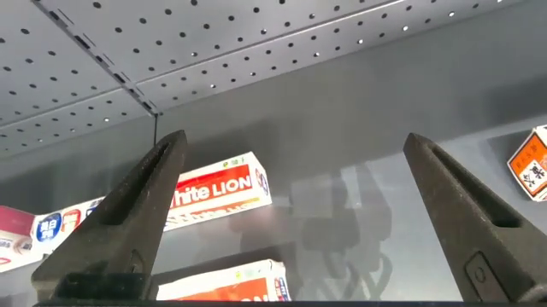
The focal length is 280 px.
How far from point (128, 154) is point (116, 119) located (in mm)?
53

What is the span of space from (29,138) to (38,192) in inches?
2.76

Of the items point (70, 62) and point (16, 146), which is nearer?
point (70, 62)

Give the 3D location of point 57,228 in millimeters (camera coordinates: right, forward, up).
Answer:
(-189, 241, -63)

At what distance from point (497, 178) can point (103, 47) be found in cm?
35.9

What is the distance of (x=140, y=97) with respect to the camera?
321 mm

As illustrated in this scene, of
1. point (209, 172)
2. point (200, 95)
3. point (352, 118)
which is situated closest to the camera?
point (209, 172)

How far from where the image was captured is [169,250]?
0.260 metres

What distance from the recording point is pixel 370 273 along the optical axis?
0.689 ft

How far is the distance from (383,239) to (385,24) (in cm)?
22.2

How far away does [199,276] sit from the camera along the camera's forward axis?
19.7 cm

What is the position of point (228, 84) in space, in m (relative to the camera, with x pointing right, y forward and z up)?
(-0.054, 0.330, 0.085)

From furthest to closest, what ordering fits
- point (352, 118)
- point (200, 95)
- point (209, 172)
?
point (200, 95) > point (352, 118) > point (209, 172)

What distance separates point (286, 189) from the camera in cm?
26.0

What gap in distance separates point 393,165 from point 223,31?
0.662 ft

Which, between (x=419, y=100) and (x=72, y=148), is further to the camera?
(x=72, y=148)

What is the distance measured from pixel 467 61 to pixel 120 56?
0.342m

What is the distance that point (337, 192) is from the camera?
0.247 meters

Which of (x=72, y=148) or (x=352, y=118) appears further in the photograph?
(x=72, y=148)

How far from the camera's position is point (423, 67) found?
0.286m

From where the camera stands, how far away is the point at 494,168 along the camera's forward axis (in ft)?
0.737

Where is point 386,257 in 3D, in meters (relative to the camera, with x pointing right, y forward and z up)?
(0.086, 0.212, -0.077)

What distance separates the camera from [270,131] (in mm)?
295
